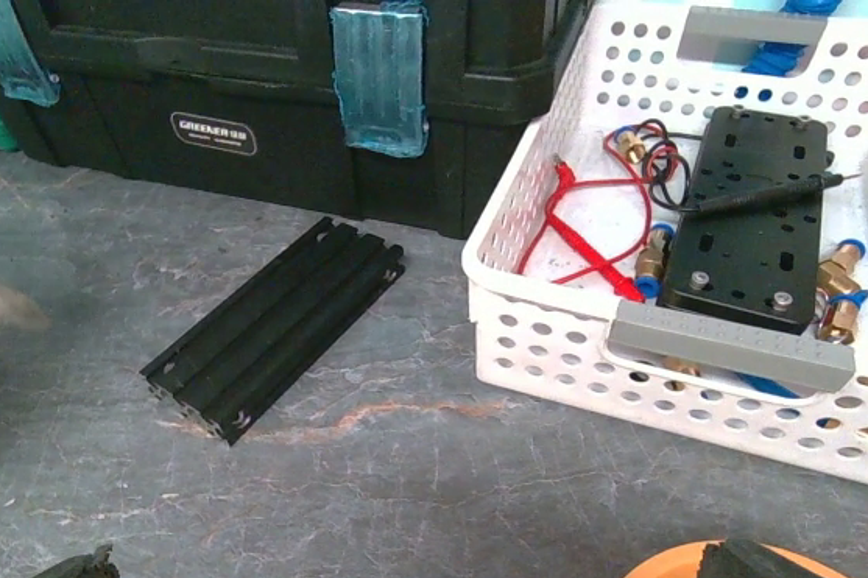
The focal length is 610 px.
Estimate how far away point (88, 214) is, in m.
0.418
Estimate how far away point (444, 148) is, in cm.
32.1
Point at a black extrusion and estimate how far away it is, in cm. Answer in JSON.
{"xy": [229, 366], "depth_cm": 29.9}
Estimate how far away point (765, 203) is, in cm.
33.3
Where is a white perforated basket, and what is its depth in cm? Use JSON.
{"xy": [541, 331], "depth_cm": 25.7}
